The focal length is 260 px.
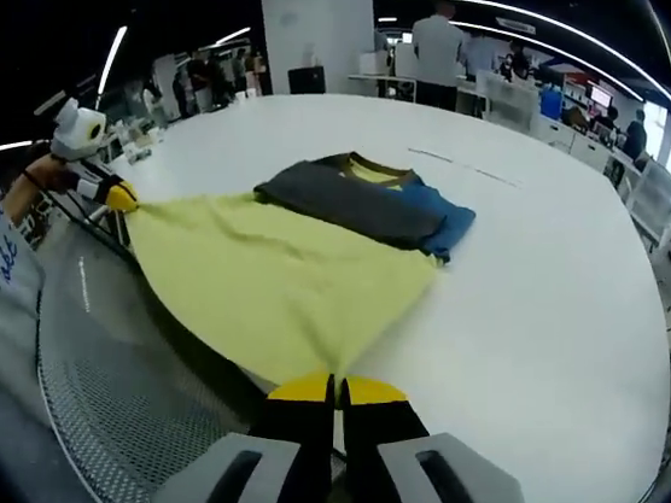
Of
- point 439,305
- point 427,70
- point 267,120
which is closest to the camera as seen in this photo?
point 439,305

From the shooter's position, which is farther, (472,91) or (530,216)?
(472,91)

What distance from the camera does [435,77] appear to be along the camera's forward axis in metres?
1.579

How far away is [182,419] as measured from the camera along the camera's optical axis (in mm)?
172

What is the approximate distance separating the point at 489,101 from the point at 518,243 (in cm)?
181.9

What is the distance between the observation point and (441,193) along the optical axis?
0.418 metres

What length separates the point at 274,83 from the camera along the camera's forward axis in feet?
9.305

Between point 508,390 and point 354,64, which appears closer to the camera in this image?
point 508,390

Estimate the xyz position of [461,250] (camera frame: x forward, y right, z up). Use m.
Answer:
(0.313, 0.168, 0.003)

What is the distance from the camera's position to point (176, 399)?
0.613 ft

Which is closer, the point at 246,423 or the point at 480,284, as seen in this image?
the point at 246,423

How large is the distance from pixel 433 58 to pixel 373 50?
5.571 feet

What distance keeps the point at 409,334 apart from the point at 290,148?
21.60 inches

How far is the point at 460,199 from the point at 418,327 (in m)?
0.271

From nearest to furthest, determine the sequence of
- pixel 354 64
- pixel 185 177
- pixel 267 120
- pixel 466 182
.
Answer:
pixel 466 182
pixel 185 177
pixel 267 120
pixel 354 64

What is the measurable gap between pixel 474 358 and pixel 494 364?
0.022m

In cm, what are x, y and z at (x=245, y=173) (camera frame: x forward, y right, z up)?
(53.5, -20.3, 17.9)

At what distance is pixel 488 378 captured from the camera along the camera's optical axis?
186 mm

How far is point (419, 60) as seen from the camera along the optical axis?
157.8cm

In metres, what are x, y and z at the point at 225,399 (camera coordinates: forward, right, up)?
(0.192, -0.104, -0.137)

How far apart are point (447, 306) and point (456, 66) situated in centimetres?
220.0

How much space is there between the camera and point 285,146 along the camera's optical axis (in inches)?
25.05

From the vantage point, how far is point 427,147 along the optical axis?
22.84 inches
